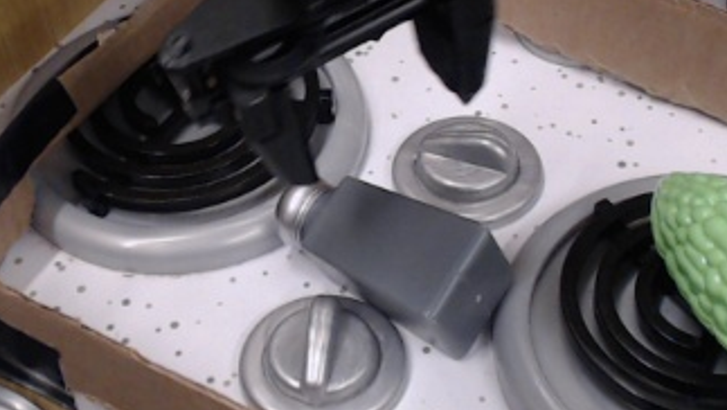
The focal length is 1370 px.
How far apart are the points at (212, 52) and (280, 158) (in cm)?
4.5
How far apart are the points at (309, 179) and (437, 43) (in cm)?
5.6
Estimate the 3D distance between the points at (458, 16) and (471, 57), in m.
0.02
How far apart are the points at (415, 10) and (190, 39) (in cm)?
6.7
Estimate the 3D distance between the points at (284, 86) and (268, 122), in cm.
1.3
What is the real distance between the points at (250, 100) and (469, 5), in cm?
6.7
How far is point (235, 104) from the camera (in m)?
0.36
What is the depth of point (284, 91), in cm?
36.6
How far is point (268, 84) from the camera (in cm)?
36.5
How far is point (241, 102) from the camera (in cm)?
36.1
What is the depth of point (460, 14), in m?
0.38
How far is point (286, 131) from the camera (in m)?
0.38
